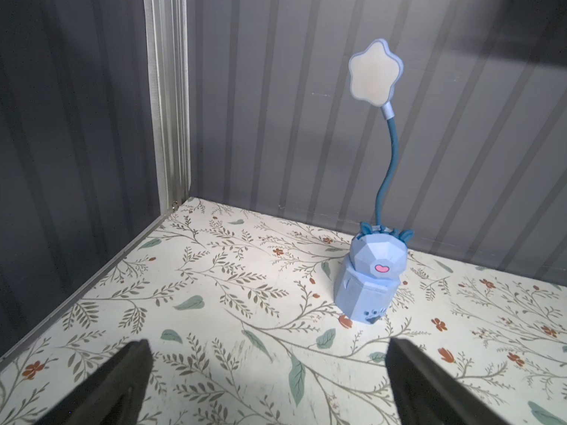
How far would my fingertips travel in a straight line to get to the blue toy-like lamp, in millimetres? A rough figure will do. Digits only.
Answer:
187
